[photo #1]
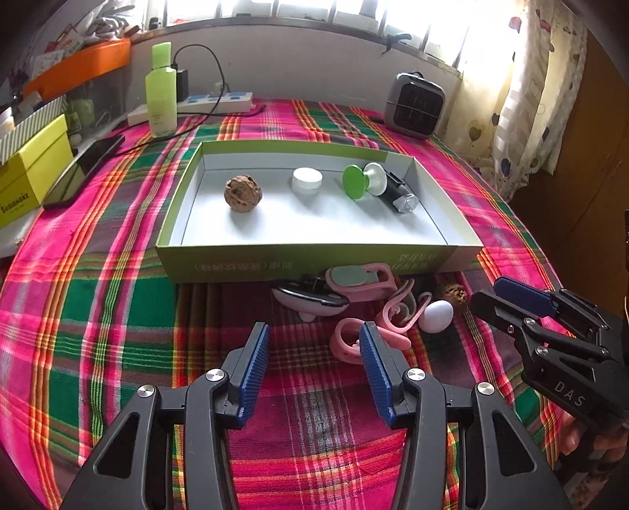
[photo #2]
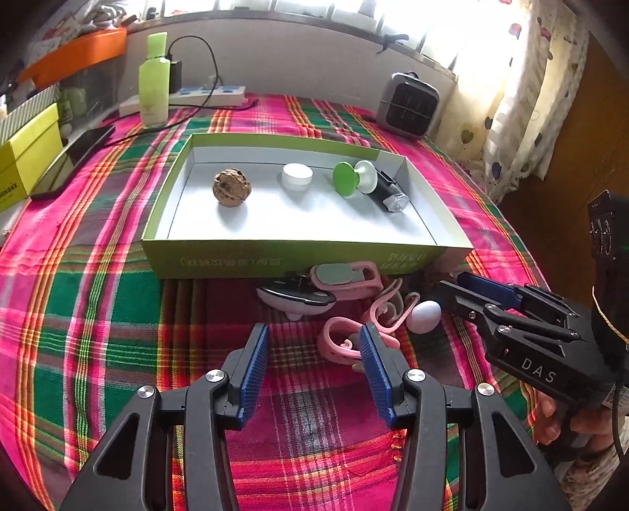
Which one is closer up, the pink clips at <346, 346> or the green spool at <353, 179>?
The pink clips is nearer the lens.

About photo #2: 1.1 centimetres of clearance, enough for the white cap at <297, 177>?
No

